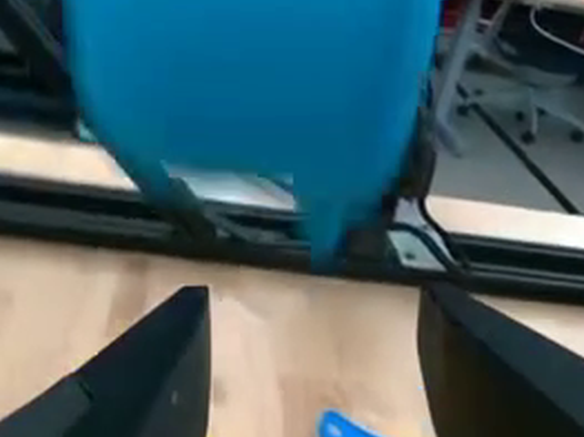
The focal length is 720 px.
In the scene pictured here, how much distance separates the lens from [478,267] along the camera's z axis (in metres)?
0.640

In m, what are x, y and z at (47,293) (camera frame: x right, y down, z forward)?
(-0.178, 0.055, 0.513)

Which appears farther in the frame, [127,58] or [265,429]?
[265,429]

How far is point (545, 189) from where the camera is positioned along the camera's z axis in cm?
312.4

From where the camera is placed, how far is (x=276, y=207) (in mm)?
659

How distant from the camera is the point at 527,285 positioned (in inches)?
25.08

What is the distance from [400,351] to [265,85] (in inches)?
18.93

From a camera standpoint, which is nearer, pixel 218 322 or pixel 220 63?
pixel 220 63

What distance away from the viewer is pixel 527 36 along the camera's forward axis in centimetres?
361.3

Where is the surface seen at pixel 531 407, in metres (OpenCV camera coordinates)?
(0.024, 0.019, 0.074)

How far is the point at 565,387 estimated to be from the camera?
7.4 cm

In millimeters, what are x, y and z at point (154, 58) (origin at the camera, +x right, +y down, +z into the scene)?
(-16, -19, 83)

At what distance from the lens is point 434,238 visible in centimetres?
64.3

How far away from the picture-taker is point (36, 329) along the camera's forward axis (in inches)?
18.82

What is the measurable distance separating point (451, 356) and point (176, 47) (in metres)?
0.051

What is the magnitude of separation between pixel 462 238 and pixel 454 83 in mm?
2988

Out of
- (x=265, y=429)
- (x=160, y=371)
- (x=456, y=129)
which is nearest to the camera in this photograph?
(x=160, y=371)

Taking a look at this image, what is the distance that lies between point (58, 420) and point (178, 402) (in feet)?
0.056

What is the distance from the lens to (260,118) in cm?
8.6

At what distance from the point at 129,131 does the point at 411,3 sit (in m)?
0.037

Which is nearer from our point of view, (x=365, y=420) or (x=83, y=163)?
(x=365, y=420)

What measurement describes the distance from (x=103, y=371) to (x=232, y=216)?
548 millimetres

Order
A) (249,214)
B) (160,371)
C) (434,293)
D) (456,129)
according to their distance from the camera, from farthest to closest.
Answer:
(456,129) > (249,214) > (434,293) > (160,371)
